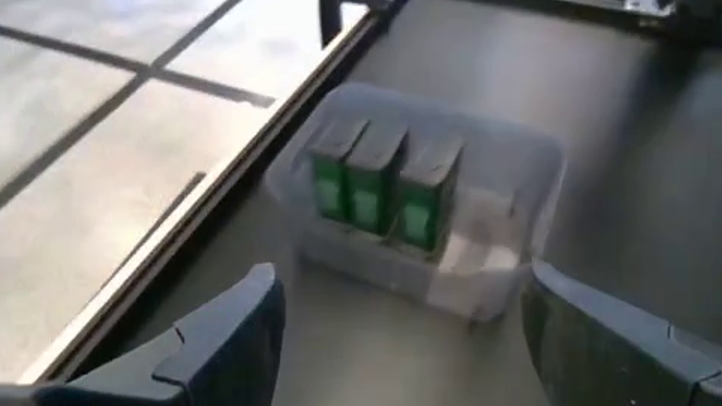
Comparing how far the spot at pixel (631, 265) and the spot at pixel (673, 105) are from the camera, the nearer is the spot at pixel (631, 265).
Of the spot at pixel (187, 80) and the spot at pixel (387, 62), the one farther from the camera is the spot at pixel (187, 80).
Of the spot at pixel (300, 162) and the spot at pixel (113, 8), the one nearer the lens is the spot at pixel (300, 162).
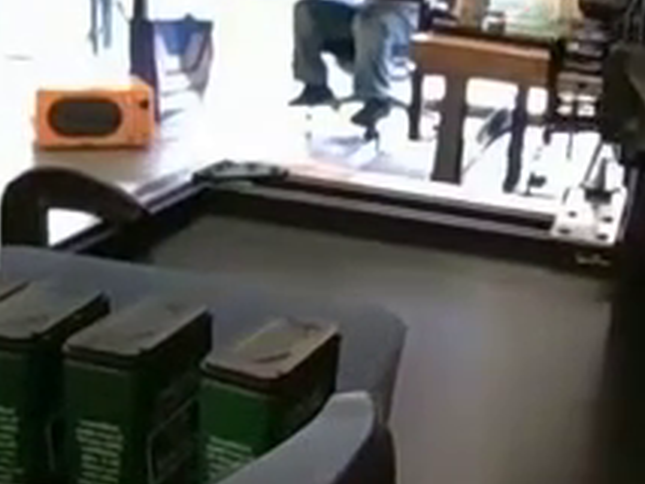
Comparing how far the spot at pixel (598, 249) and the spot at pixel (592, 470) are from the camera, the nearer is the spot at pixel (592, 470).
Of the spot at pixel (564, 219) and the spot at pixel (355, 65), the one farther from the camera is the spot at pixel (355, 65).
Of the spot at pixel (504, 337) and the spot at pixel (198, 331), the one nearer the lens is the spot at pixel (198, 331).
